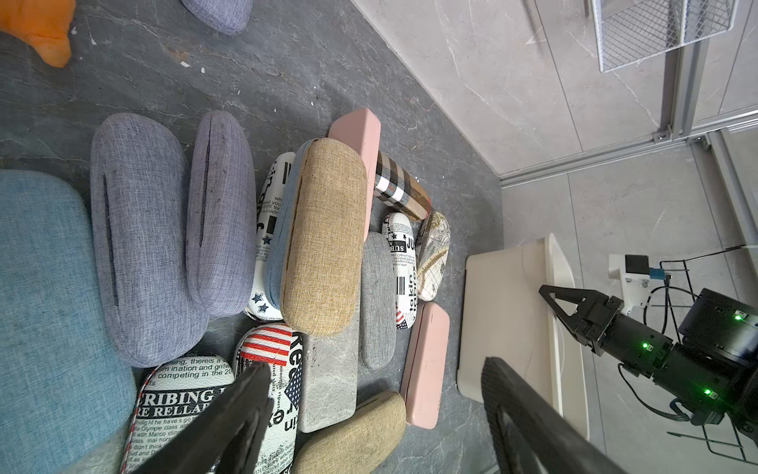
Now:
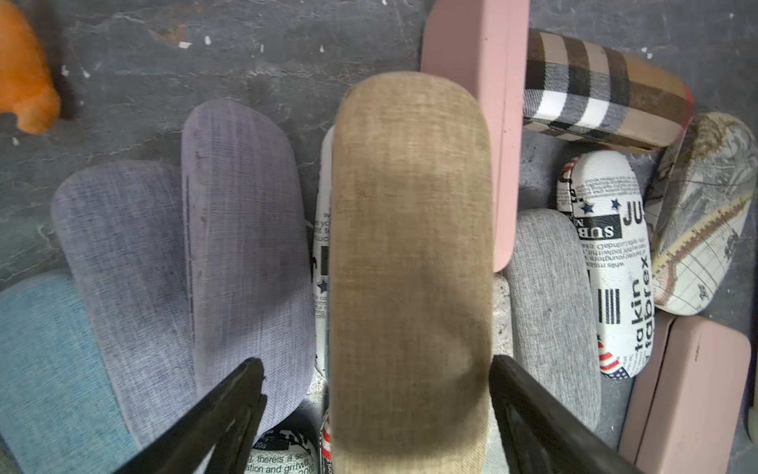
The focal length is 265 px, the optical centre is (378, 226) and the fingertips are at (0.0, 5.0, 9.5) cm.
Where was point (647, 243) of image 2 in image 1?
[415, 260]
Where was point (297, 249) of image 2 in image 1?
[255, 212]
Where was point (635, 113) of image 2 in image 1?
[412, 200]
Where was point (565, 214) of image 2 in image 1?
[385, 238]
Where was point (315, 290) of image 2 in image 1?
[259, 241]
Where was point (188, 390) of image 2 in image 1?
[175, 279]
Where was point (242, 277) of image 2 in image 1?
[238, 211]
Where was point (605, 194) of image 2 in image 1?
[401, 231]
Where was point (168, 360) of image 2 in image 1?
[168, 253]
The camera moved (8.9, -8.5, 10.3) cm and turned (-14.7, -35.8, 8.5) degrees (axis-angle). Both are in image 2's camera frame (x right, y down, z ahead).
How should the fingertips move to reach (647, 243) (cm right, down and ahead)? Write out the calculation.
In image 1: (415, 260)
Lens distortion: small
With the camera's turn undone = (415, 260) rotated by (14.7, 35.8, -8.5) degrees = (634, 165)
Parallax in y = 165 - 243 = -78 px
Pixels from centre = 165 - 226 = -61 px
Depth = (focal length · move down - pixels from centre · move ahead) / parallax = (265 · (-8.5) - (-61) · 10.3) / (-78) = (-2252.5 - (-628.3)) / (-78) = -1624.2 / (-78) = 20.8 cm
Right of the camera = (x - centre x) · depth / focal length = (647 - 378) · 20.8 / 265 = 21.1 cm
Down from the camera = (y - centre y) · depth / focal length = (243 - 226) · 20.8 / 265 = 1.3 cm
Offset = (right, down, depth) - fingertips = (21.1, 1.3, 20.8) - (0.0, 5.0, 9.5) = (21.1, -3.7, 11.3) cm
Between the fingers? no
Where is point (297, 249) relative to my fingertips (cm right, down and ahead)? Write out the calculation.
In image 1: (255, 212)
Lens distortion: small
With the camera's turn undone = (255, 212) rotated by (14.7, 35.8, -8.5) degrees = (422, 149)
Parallax in x = 422 - 297 = 125 px
Pixels from centre = 422 - 378 = 44 px
Depth = (focal length · move right - pixels from centre · move ahead) / parallax = (265 · 8.9 - 44 · 10.3) / 125 = (2358.5 - 453.2) / 125 = 1905.3 / 125 = 15.2 cm
Right of the camera = (x - centre x) · depth / focal length = (297 - 378) · 15.2 / 265 = -4.6 cm
Down from the camera = (y - centre y) · depth / focal length = (249 - 226) · 15.2 / 265 = 1.3 cm
Offset = (right, down, depth) - fingertips = (-4.6, 1.3, 15.2) - (0.0, 5.0, 9.5) = (-4.6, -3.7, 5.7) cm
Between the fingers? no
